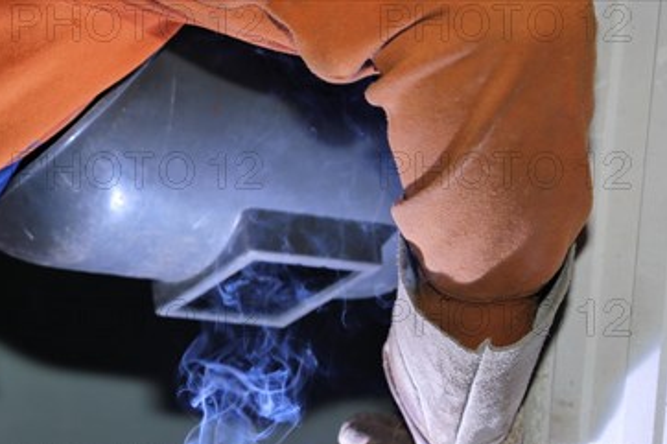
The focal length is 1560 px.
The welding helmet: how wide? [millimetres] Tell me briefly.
I'd put it at 216 millimetres.

